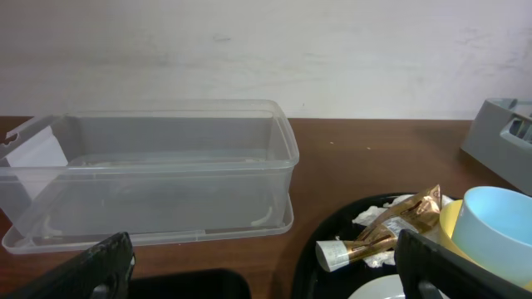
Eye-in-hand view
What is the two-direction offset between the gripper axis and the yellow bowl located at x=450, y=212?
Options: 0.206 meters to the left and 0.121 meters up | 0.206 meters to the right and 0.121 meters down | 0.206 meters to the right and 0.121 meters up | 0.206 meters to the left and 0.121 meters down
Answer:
0.206 meters to the right and 0.121 meters down
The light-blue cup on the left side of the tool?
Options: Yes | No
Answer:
No
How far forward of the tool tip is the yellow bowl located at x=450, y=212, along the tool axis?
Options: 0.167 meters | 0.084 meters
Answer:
0.167 meters
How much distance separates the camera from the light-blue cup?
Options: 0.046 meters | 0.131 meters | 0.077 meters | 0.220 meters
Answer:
0.220 meters
